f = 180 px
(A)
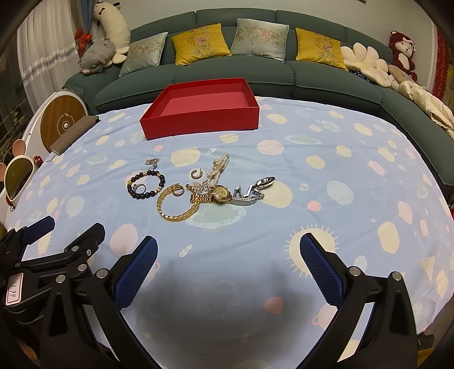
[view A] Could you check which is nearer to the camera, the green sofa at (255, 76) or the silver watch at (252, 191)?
The silver watch
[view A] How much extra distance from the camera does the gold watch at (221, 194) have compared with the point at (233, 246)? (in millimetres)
Around 36 mm
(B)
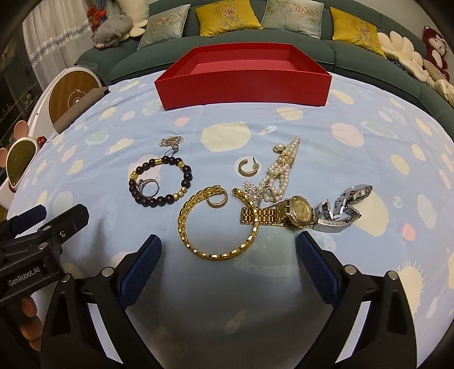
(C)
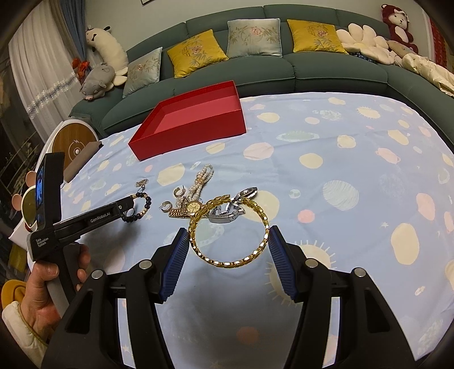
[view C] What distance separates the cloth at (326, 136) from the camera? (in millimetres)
Around 258 mm
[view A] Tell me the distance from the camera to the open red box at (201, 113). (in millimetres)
Around 303 mm
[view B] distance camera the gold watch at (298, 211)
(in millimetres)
Around 109 mm
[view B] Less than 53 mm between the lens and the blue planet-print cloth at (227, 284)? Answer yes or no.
No
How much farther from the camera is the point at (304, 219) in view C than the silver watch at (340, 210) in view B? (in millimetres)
64 mm
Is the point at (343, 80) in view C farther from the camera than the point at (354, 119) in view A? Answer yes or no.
Yes
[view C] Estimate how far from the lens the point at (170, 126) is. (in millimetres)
Around 428 mm
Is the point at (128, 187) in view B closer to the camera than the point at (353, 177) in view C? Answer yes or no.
Yes
